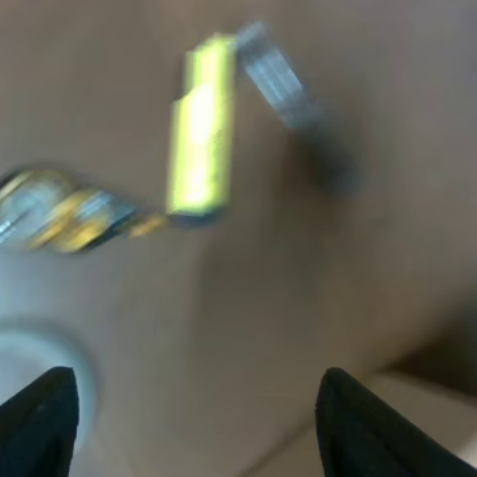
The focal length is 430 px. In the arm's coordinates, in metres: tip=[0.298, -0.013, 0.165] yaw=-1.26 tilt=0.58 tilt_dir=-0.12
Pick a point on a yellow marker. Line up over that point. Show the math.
Yellow marker: at (200, 147)
Where the gripper would land: (115, 310)
Offset right in the image: about 0.051 m
Offset up in the image: about 0.104 m
Image right, in the arm's axes = (cos(yaw), sin(yaw)) = (cos(-1.26), sin(-1.26)) = (0.306, -0.952)
Image up, in the arm's axes = (-sin(yaw), cos(yaw)) = (0.952, 0.306)
Move = offset right * image right + offset up * image up = 0.051 * (0.306, -0.952) + 0.104 * (0.952, 0.306) = (0.115, -0.017) m
Target = tip + move = (0.298, -0.013) + (0.115, -0.017) = (0.413, -0.030) m
Distance to move = sqrt(0.115^2 + (-0.017)^2) = 0.116 m
Already lined up (within 0.02 m)? 0.116 >= 0.02, so no
